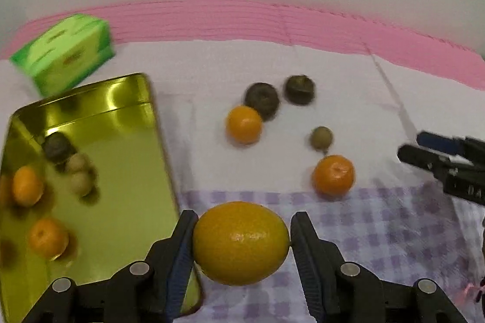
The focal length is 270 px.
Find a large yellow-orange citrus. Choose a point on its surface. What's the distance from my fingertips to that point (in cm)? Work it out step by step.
Where the fingertips would meet: pixel (242, 217), depth ≈ 13.1 cm
Large yellow-orange citrus: pixel (241, 242), depth ≈ 9.4 cm
Ahead = object depth - fingertip depth = 9.4 - 13.1 = -3.7 cm
Right of the fingertips ≈ 0.0 cm
Down from the fingertips ≈ 0.0 cm
Distance = √(ahead² + right² + down²) = √((-3.7)² + 0.0² + 0.0²) = 3.7 cm
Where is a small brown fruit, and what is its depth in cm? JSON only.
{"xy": [321, 138], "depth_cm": 28.0}
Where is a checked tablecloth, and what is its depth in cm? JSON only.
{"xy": [373, 232], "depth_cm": 24.1}
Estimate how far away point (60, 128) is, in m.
0.27
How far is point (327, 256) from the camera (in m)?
0.09
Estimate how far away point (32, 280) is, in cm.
17.4
